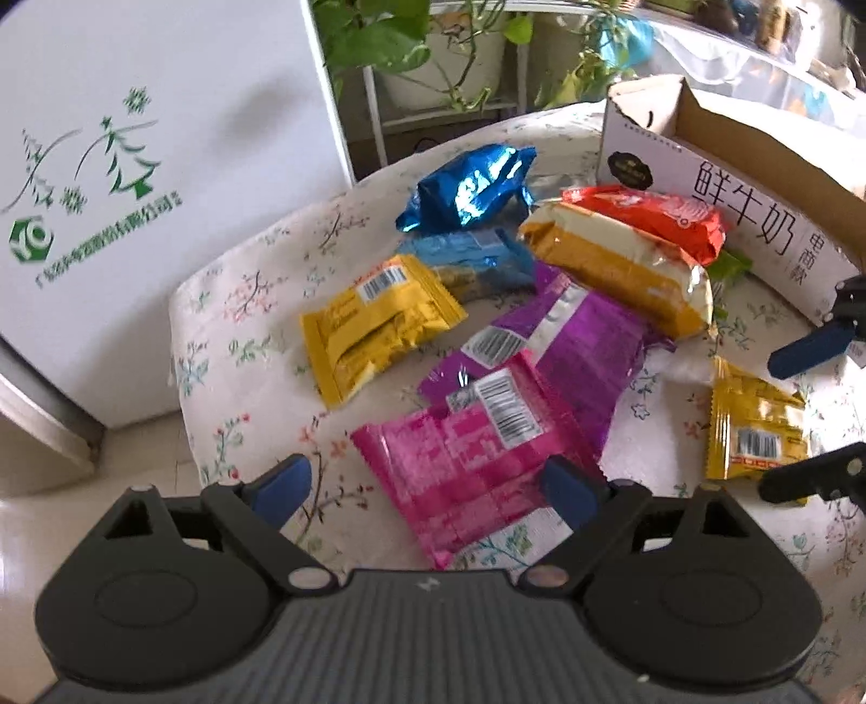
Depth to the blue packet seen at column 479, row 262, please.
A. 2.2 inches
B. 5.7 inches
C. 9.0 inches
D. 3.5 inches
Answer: C. 9.0 inches
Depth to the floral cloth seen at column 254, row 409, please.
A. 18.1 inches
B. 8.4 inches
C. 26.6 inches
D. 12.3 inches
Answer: B. 8.4 inches
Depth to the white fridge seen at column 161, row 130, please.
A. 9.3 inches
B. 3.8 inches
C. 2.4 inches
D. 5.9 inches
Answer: A. 9.3 inches
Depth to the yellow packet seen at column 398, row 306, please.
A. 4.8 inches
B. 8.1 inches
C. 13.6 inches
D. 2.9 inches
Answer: B. 8.1 inches
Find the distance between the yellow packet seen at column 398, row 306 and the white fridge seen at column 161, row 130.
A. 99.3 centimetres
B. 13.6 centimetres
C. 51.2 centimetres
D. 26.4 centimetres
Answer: D. 26.4 centimetres
